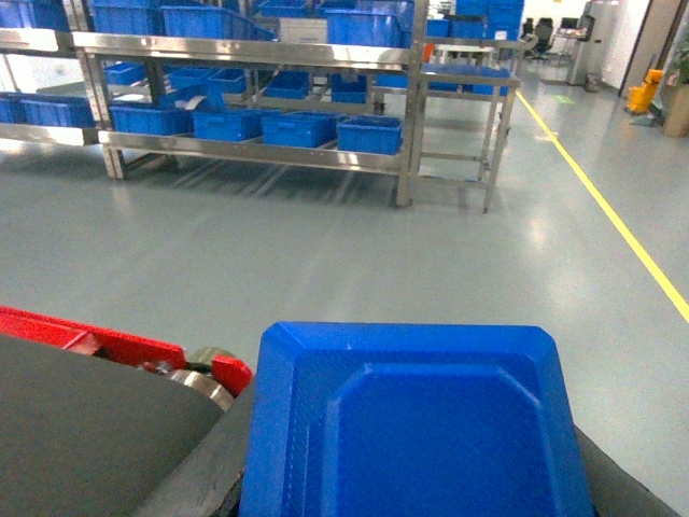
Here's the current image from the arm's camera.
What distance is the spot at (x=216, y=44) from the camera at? 233.4 cm
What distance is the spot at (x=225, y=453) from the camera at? 6.4 cm
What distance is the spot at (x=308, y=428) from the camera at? 6.1 cm
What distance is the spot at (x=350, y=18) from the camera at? 219.0 cm
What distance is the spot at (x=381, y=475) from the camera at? 6.0 cm
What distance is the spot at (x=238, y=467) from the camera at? 6.2 cm
